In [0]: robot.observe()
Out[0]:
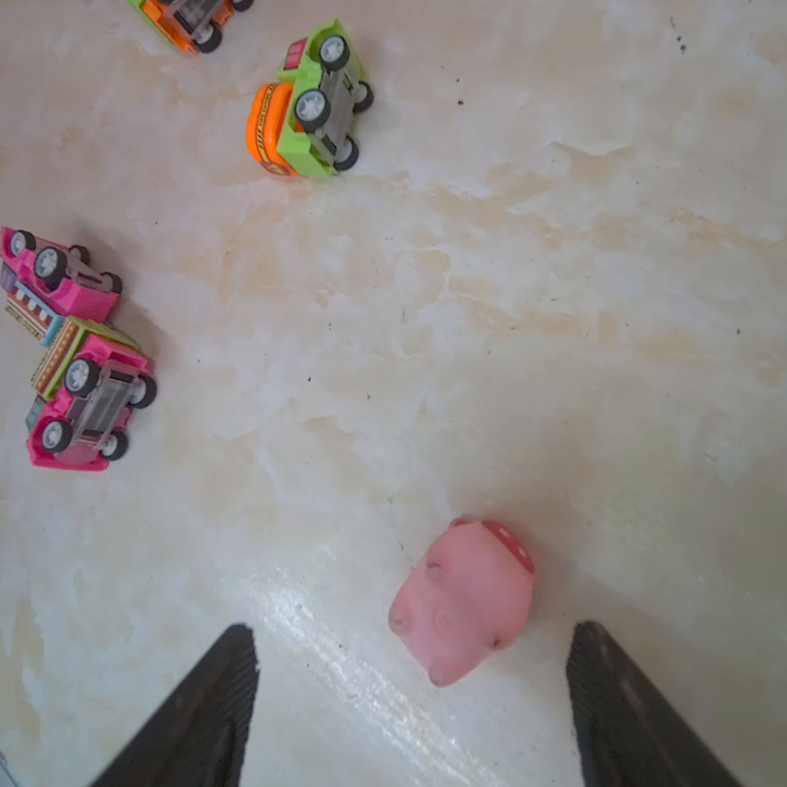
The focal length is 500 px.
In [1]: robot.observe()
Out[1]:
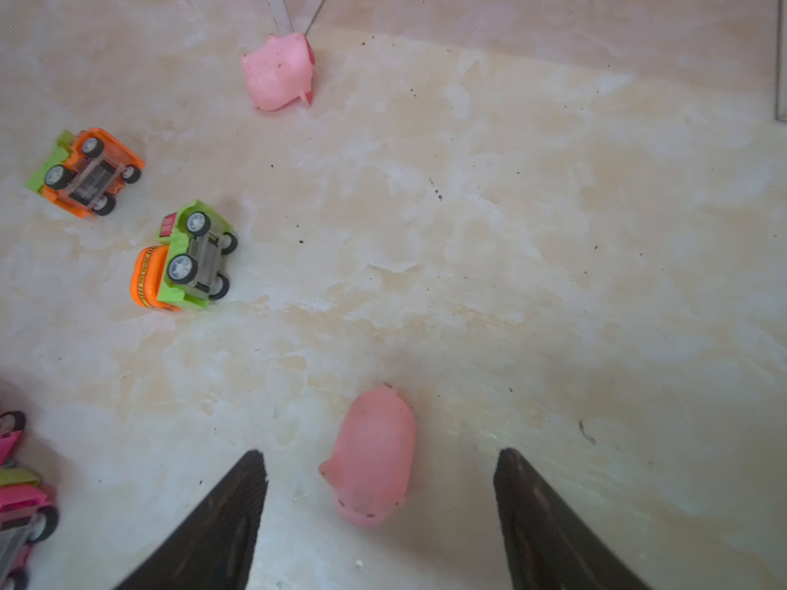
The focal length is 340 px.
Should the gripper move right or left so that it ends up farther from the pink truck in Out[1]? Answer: right
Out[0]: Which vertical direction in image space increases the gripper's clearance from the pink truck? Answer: down
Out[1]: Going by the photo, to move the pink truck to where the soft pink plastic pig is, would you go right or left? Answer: right
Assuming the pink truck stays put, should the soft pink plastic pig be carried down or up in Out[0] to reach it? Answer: up
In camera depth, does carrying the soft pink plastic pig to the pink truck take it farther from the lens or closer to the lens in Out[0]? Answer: farther
